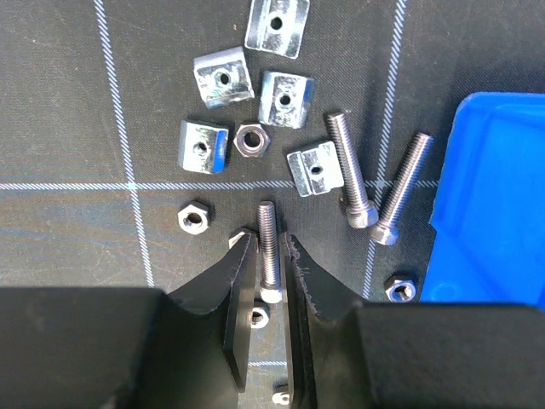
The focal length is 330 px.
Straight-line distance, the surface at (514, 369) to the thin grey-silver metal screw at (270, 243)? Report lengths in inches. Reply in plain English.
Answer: It's about 4.9 in.
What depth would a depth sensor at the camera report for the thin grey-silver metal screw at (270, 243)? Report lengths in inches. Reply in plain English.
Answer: 6.0 in or so.
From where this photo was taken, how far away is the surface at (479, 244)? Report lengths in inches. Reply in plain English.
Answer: Maybe 4.6 in.
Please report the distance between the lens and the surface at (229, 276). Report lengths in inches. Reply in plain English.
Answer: That's 3.7 in.
